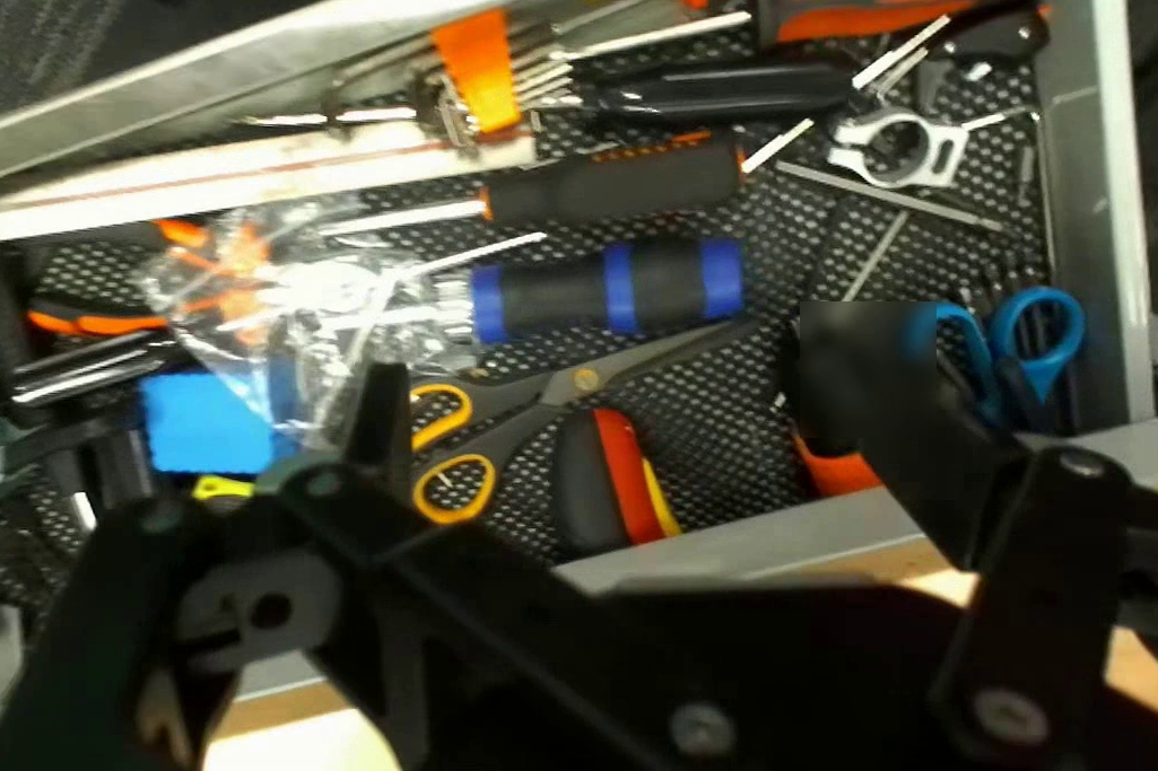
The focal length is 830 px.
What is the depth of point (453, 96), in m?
0.353
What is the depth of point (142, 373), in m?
0.405
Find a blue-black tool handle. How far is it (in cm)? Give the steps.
Position in the image: (577, 289)
Endpoints: (469, 299), (747, 279)
Size in pixels = √((747 − 469)² + (299 − 279)²) = 279 px
True size ≈ 12.4 cm
Distance from the camera = focal length × true size ÷ size in pixels = 830 × 12.4 ÷ 279 = 36.9 cm
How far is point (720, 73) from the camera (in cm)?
34.7
